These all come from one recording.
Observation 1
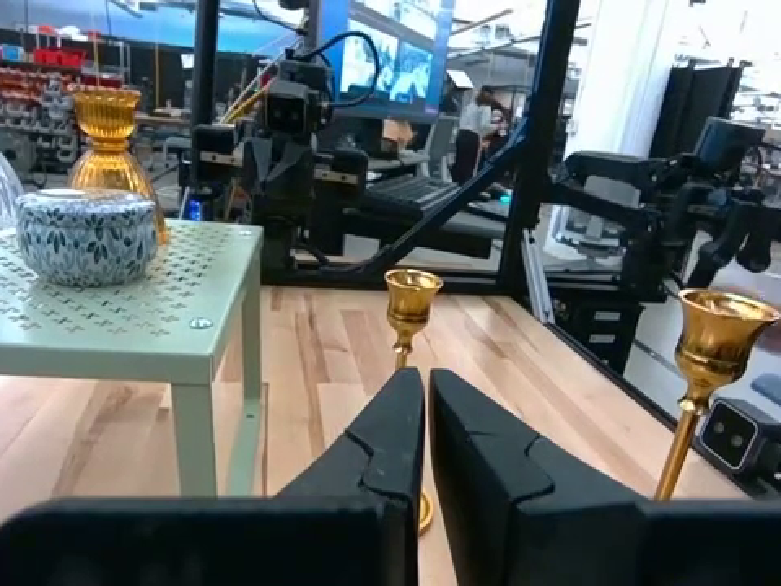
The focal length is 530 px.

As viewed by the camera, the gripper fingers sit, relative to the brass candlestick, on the left.
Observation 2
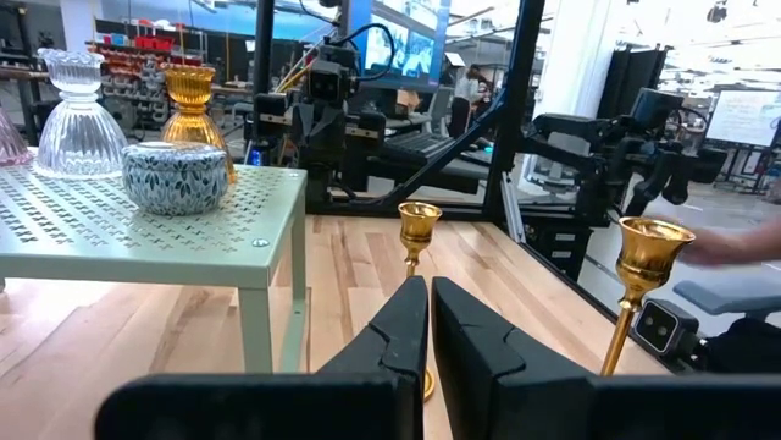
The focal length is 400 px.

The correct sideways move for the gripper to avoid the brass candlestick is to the left.
